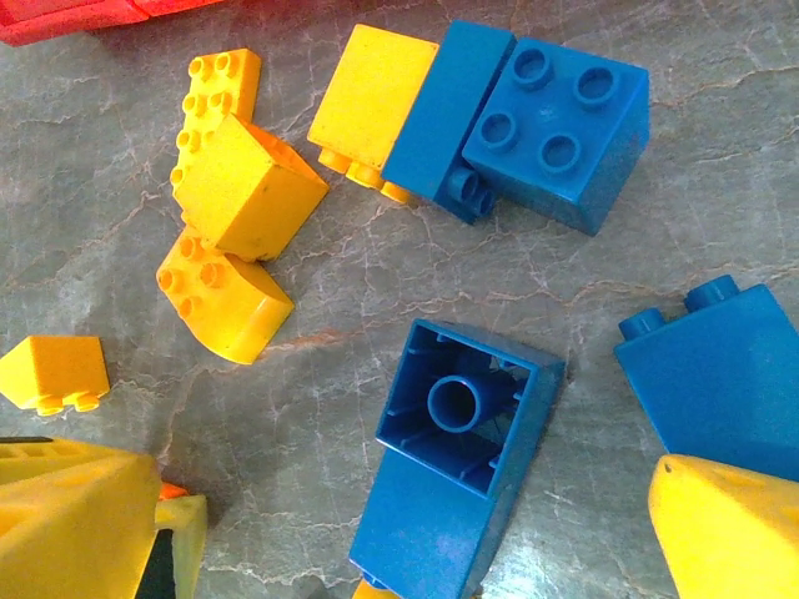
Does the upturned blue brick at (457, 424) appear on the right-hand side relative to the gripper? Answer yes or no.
Yes
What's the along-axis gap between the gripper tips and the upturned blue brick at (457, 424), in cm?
2.2
